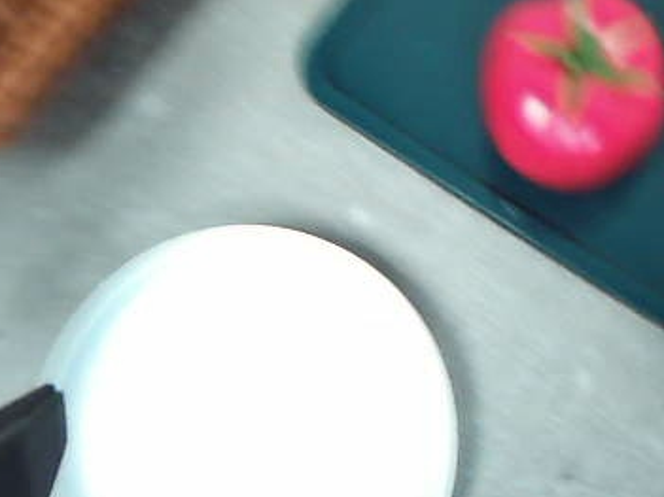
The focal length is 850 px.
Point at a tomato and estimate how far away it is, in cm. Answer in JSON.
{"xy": [576, 70], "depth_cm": 33.7}
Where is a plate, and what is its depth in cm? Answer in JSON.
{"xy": [252, 496], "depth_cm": 37.7}
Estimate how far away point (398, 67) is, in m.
0.422
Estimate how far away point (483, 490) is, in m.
0.367
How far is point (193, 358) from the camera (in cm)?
39.7
